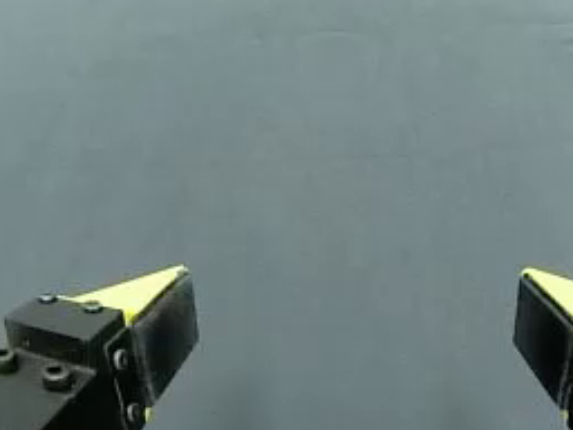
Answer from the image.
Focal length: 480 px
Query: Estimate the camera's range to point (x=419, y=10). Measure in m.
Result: 0.335m
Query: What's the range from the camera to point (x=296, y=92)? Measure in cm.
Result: 30.8cm
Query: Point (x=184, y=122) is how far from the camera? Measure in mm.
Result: 306mm
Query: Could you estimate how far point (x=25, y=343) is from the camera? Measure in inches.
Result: 3.2in
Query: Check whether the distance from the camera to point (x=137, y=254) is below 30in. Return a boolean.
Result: true
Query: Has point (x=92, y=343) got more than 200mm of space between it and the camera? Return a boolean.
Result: false
